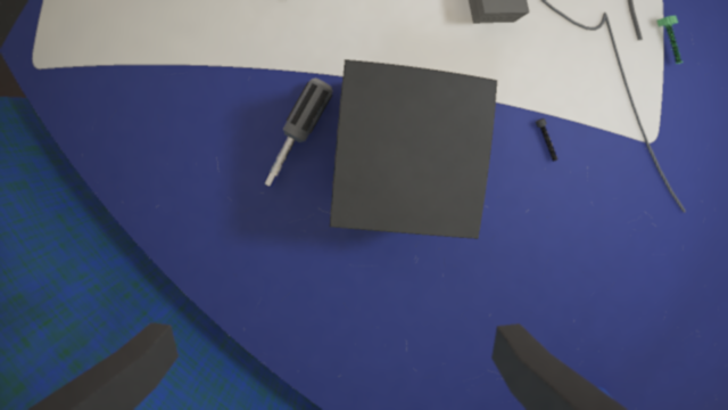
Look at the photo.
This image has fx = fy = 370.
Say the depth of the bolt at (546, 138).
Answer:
around 28.7cm
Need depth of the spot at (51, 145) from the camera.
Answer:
around 37.1cm
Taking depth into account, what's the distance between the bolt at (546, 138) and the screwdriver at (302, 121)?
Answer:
around 20.3cm
